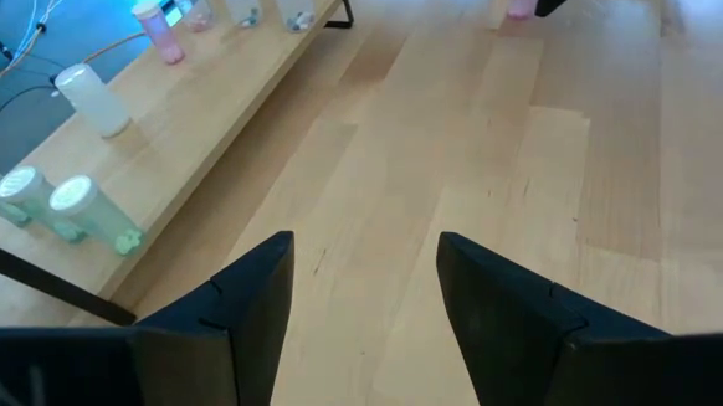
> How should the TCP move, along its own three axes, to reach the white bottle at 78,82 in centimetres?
22.8cm left, 2.2cm up, 25.8cm forward
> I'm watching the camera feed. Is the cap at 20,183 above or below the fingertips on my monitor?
above
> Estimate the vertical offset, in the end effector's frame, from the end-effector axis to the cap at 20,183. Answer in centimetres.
3.3cm down
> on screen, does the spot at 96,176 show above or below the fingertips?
above
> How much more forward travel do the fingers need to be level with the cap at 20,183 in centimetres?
about 15.1cm
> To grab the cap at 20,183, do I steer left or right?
left
